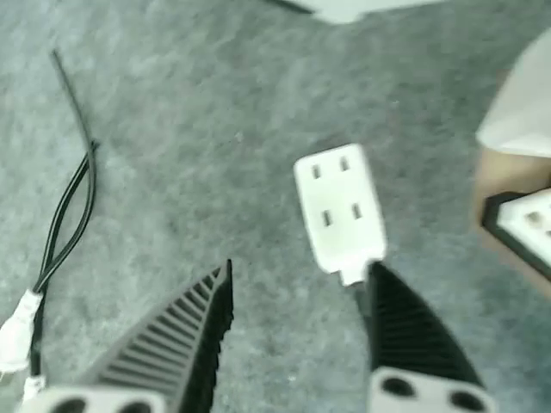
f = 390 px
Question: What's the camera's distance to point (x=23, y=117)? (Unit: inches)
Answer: 6.7 in

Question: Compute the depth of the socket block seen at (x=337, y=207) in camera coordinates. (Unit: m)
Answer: 0.159 m

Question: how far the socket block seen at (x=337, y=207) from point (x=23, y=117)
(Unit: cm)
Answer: 14.0 cm

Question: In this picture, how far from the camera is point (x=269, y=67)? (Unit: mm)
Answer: 155 mm

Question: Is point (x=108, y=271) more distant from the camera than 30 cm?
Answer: Nope

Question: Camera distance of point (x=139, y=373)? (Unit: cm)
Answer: 8.1 cm

